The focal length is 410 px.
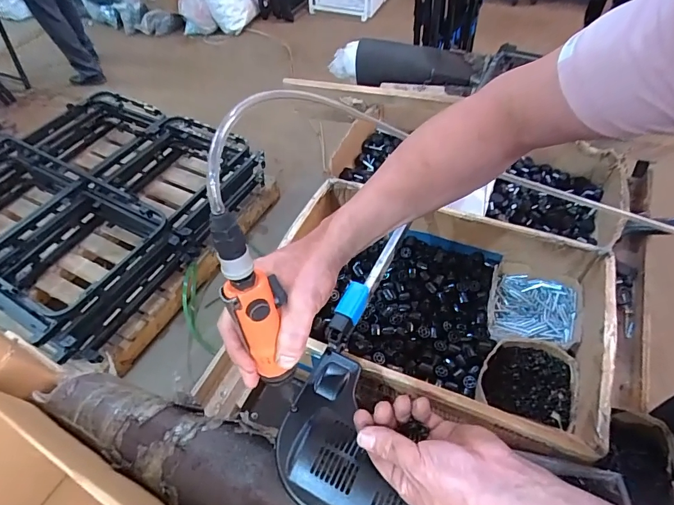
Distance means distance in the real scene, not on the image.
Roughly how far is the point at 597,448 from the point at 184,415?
519mm

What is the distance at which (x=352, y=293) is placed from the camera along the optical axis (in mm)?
551

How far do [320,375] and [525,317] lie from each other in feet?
1.413

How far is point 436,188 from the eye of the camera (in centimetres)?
41.5

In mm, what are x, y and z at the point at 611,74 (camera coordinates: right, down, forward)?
(204, -132, 303)

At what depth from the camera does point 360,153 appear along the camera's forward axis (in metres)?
1.022

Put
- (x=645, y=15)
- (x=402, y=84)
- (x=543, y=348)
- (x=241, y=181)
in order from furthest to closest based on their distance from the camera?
1. (x=241, y=181)
2. (x=402, y=84)
3. (x=543, y=348)
4. (x=645, y=15)

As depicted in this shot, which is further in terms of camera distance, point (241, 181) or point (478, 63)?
point (241, 181)

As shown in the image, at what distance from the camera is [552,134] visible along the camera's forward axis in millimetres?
390

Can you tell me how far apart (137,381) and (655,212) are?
1586 mm

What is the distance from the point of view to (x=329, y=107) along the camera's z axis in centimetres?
107.1

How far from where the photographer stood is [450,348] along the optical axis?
0.714 m

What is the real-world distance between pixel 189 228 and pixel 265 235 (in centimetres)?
40.8

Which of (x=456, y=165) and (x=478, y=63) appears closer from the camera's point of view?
(x=456, y=165)

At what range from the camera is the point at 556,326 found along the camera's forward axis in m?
0.713

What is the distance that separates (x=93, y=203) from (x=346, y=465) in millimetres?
1629

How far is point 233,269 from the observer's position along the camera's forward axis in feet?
1.035

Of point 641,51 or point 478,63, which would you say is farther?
point 478,63

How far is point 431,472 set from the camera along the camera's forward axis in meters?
0.353

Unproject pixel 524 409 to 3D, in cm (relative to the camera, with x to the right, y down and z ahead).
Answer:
(29.7, 25.0, 64.8)

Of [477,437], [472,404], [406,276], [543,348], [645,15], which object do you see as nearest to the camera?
[645,15]

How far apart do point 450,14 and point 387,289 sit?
73.6cm

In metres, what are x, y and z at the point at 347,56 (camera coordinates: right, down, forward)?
(0.030, -0.542, 1.131)
